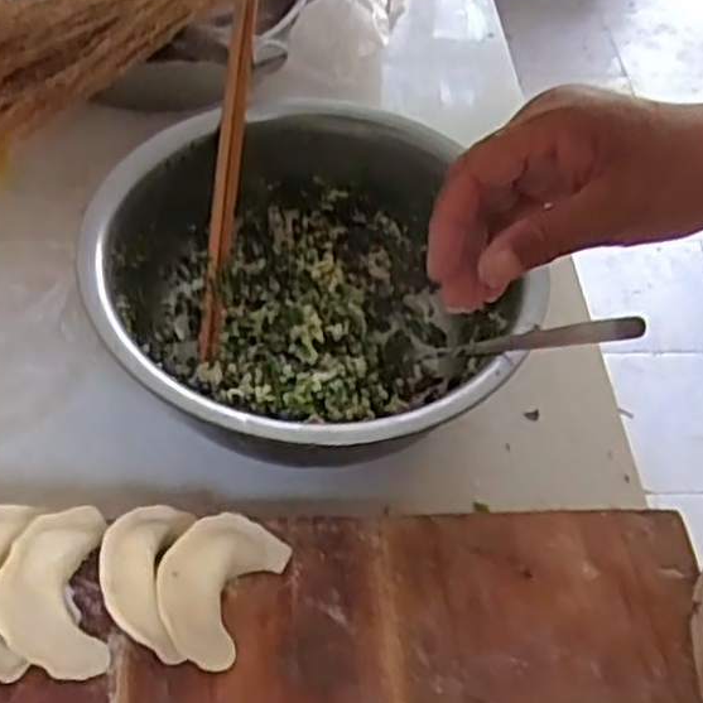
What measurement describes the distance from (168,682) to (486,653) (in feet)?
0.486

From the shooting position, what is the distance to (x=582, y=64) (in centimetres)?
208.1

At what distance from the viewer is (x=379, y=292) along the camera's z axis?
594 mm

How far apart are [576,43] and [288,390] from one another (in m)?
1.889

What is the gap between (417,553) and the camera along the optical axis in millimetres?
449

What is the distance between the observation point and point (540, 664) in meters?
0.418

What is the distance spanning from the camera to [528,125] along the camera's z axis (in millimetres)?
339

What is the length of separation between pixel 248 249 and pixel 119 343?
0.580 ft

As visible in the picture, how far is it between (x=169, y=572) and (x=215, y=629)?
3.3 cm

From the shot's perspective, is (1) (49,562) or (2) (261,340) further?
(2) (261,340)

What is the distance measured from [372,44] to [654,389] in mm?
1008

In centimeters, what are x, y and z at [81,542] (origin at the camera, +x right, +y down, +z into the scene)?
(-12.7, 8.9, 41.3)

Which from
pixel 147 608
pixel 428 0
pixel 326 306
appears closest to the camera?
pixel 147 608

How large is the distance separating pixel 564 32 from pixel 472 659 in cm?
200.2

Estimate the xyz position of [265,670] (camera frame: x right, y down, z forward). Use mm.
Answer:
(-39, 146, 406)

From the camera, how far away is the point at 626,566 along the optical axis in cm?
45.1

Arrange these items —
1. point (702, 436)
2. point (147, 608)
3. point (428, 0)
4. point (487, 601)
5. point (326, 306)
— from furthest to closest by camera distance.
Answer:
1. point (702, 436)
2. point (428, 0)
3. point (326, 306)
4. point (487, 601)
5. point (147, 608)

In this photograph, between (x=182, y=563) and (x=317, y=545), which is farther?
(x=317, y=545)

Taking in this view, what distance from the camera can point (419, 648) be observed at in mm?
420

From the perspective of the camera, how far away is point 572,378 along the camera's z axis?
0.559 m

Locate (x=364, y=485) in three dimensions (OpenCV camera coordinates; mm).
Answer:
(7, 80, 526)

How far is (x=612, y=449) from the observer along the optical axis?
1.784 feet
